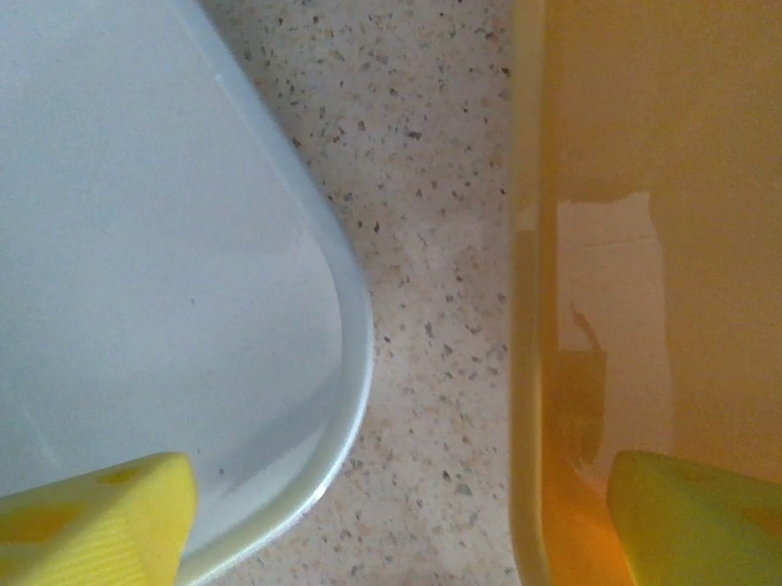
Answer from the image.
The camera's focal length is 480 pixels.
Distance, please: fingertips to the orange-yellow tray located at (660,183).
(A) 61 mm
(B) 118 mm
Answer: B
